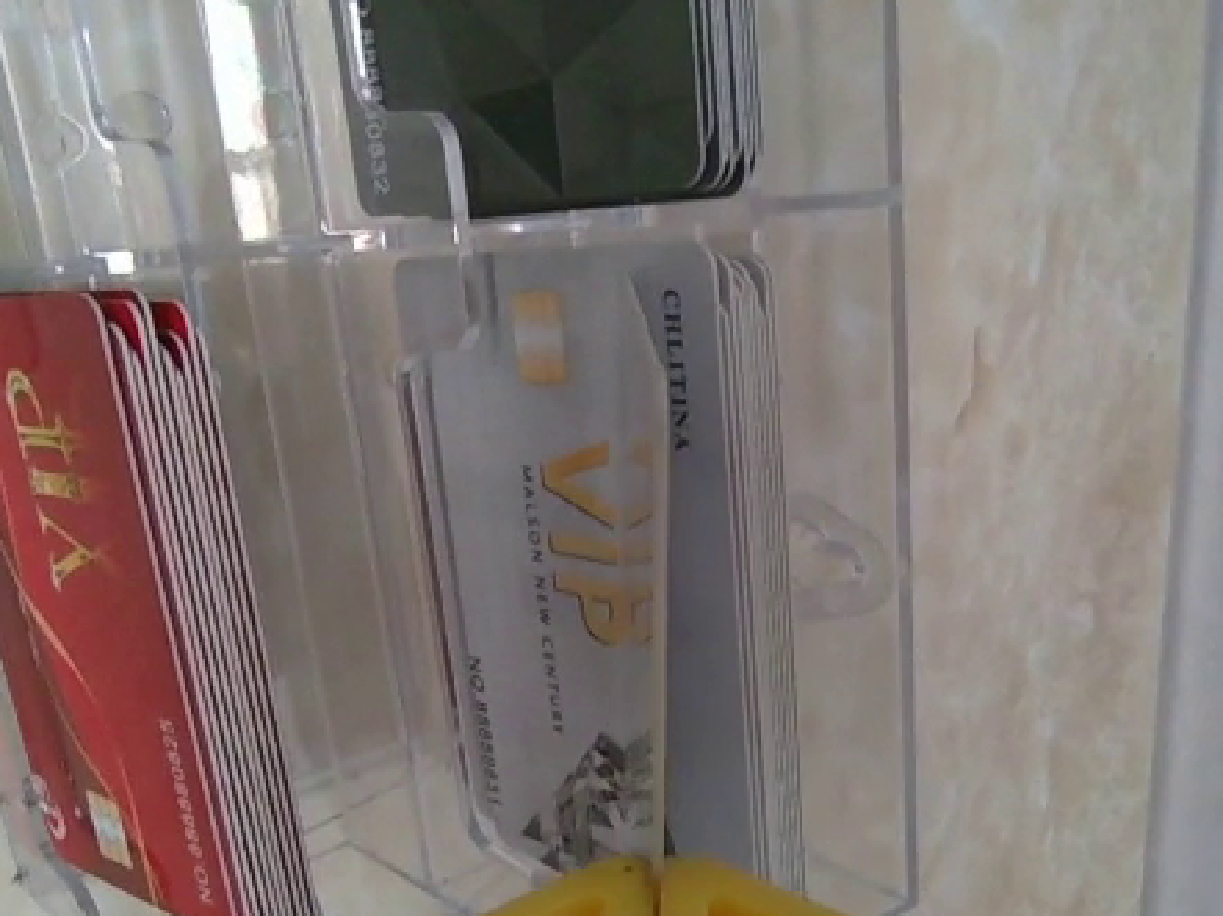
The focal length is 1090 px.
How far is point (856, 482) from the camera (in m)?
0.279
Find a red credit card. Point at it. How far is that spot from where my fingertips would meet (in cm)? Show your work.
Where the fingertips would meet: pixel (660, 915), depth ≈ 9.3 cm
Red credit card: pixel (34, 361), depth ≈ 12.9 cm
Forward = object depth − fingertip depth = 12.9 − 9.3 = 3.6 cm
Right of the fingertips ≈ -7.5 cm
Down from the fingertips ≈ -5.2 cm
Distance = √(forward² + right² + down²) = √(3.6² + (-7.5)² + (-5.2)²) = 9.8 cm
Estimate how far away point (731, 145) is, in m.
0.114
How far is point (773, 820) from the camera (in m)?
0.140
